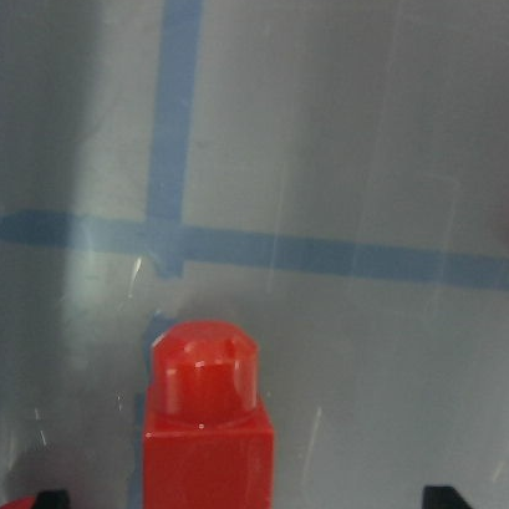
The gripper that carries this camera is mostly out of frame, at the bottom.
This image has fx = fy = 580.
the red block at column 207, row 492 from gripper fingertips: 3.1 cm.
